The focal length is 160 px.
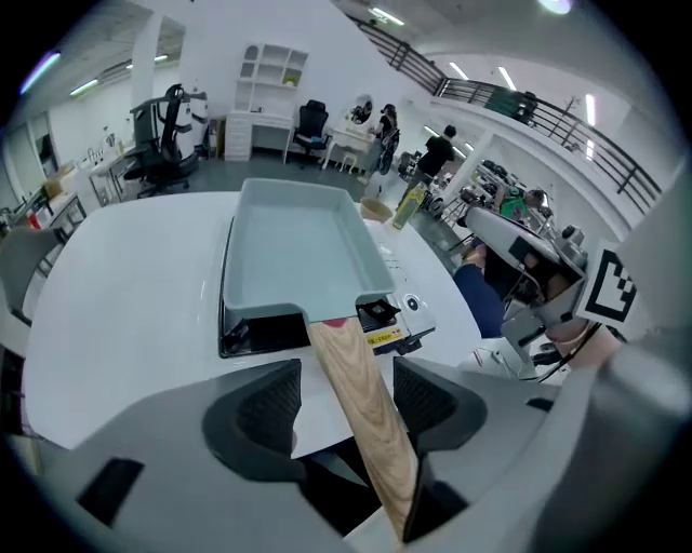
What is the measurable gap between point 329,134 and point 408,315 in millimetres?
3357

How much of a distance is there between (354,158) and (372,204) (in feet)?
10.11

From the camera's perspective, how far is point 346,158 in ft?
9.00

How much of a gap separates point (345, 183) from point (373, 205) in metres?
2.58

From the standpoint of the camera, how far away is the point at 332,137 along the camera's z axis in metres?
2.30

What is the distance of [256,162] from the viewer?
2.12 metres

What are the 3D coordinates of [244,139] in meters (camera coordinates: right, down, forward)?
(-1.526, -2.101, 1.792)

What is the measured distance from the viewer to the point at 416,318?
239mm

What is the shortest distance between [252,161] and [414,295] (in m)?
3.14

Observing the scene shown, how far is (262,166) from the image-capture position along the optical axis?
2.09 meters

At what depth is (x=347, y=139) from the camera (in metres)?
2.39

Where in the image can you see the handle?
(362, 401)

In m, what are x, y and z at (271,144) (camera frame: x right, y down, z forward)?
(-1.393, -2.537, 2.415)

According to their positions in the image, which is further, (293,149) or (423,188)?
(293,149)

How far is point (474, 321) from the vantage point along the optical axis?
431mm

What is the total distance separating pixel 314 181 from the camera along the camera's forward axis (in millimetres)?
2293
